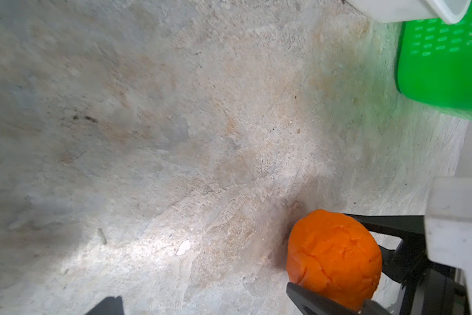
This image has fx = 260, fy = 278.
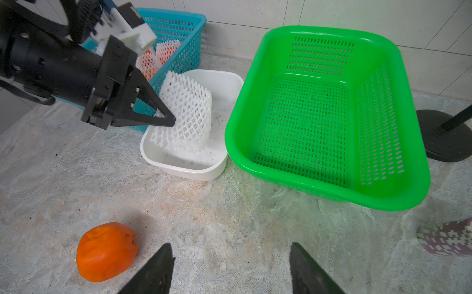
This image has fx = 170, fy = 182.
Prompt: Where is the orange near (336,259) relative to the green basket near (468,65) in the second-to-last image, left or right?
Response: left

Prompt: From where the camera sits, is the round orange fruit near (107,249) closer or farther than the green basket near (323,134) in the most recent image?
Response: closer

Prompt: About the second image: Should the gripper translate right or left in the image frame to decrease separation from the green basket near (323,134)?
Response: right

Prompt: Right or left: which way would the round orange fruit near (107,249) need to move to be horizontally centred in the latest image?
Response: right

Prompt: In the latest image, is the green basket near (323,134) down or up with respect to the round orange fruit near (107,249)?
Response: up

